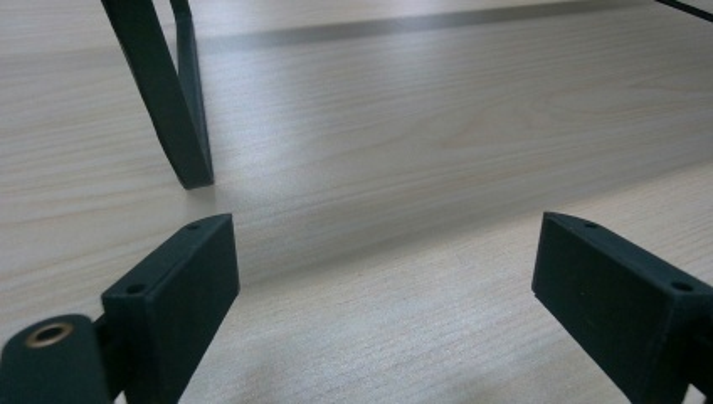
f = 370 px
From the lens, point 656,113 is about 28.9 cm away.
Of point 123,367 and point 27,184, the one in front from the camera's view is point 123,367.
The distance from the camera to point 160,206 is 19.6 cm.
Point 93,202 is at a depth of 19.5 cm.
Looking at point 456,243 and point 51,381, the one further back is point 456,243.
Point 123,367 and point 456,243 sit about 15.7 cm from each other.
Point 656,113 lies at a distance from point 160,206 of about 36.5 cm.
